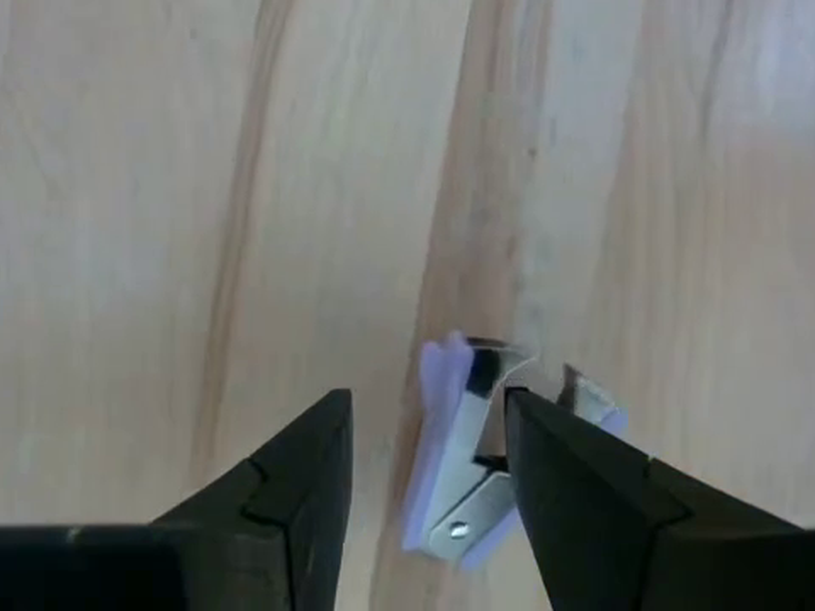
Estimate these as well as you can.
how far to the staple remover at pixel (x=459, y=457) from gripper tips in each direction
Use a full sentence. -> To bring the fingertips to the staple remover at pixel (x=459, y=457), the gripper must move 0.009 m to the right, 0.018 m down and 0.009 m forward.
